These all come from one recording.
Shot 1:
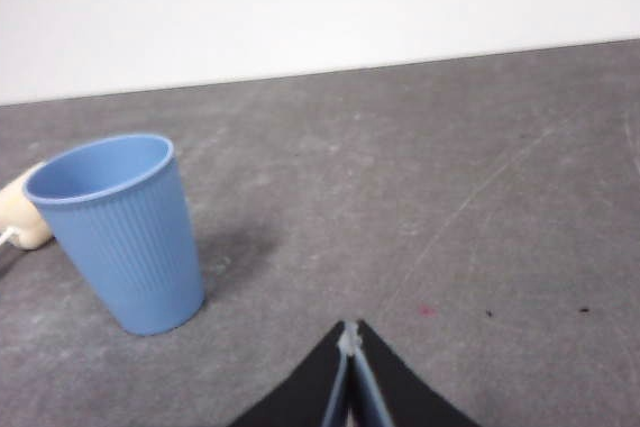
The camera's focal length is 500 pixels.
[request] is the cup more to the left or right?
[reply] Left
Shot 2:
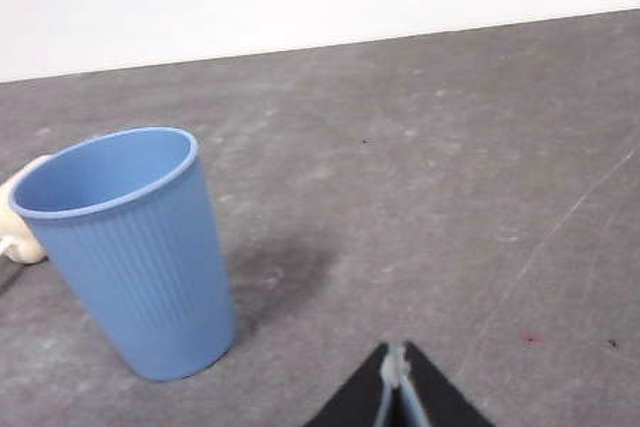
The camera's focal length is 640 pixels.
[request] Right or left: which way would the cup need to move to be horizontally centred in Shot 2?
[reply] Right
